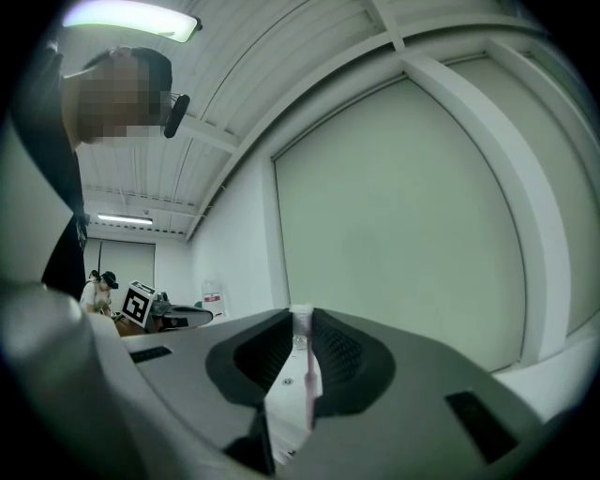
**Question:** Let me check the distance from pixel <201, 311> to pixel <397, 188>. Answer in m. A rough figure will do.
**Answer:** My estimate is 1.01 m.

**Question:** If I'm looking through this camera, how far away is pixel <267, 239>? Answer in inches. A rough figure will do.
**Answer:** I'd say 46 in.

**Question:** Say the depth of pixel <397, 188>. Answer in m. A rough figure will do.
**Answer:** Roughly 0.71 m from the viewpoint.

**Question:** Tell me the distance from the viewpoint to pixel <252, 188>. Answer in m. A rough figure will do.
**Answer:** Its depth is about 1.40 m.

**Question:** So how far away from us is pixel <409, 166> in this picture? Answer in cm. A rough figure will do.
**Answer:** Somewhere near 67 cm.

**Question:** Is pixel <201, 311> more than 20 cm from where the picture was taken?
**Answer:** Yes

